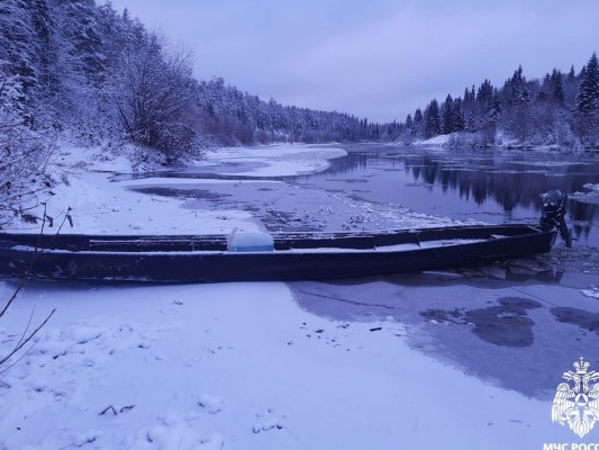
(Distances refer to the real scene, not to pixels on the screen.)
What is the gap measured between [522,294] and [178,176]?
21.9 meters

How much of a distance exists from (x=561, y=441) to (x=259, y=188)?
56.1ft

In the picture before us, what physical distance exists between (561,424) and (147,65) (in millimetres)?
30829

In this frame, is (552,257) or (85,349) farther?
(552,257)

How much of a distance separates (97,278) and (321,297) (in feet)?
11.2

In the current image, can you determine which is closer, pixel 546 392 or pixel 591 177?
pixel 546 392

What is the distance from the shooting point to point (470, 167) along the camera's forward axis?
3212 cm

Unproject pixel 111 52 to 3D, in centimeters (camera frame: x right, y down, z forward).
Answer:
(-1856, -1707, 4148)

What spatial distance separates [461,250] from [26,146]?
10.5m

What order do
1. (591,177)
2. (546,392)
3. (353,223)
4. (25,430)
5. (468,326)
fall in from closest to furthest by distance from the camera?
(25,430), (546,392), (468,326), (353,223), (591,177)

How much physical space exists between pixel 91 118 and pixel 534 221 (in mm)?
31981

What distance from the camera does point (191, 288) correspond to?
643 cm

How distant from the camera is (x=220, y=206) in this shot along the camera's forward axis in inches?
562

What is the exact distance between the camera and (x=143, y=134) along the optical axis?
2937 centimetres

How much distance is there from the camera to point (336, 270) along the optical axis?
23.7 ft

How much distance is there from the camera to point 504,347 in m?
4.93

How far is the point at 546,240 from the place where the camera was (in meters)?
8.97

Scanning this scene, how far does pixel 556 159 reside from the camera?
133 ft

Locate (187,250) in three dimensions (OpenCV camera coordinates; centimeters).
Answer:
(-205, 46, 762)

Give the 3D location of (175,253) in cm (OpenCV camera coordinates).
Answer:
(-193, 45, 652)

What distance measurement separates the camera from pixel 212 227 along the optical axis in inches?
402

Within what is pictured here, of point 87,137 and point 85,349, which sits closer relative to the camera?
point 85,349

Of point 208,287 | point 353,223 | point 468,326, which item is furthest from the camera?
point 353,223
